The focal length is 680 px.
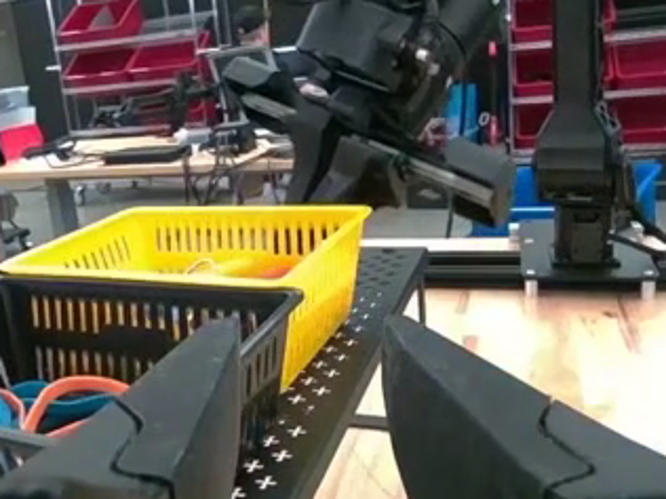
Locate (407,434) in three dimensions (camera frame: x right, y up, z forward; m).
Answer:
(0.010, -0.025, 0.095)

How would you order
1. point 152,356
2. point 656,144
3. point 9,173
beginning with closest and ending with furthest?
point 152,356
point 9,173
point 656,144

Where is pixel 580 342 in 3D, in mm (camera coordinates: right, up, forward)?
(213, -80, 625)

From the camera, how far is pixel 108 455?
6.3 cm

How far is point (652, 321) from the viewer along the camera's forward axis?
0.657 meters

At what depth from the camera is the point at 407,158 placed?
38.0 centimetres

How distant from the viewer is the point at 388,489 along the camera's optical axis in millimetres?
448

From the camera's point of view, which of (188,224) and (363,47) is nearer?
(363,47)

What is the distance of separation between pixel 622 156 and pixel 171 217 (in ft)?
1.608

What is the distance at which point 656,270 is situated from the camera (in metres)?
0.718

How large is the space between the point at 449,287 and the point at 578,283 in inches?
5.13

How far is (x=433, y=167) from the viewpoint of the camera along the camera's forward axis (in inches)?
14.92

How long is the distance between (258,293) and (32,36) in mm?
5566

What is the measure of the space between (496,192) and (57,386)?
0.785 feet

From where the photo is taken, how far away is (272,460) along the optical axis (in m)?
0.245

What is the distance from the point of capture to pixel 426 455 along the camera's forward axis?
8.9 centimetres

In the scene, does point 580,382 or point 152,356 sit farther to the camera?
point 580,382

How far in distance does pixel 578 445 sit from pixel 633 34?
164.38 inches

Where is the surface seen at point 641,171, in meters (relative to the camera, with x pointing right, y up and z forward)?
(0.947, 0.244, 2.228)

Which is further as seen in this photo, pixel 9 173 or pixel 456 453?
pixel 9 173

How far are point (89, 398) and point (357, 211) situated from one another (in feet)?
0.526

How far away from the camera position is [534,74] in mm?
4301

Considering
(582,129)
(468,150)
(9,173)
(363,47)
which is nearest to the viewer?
(363,47)
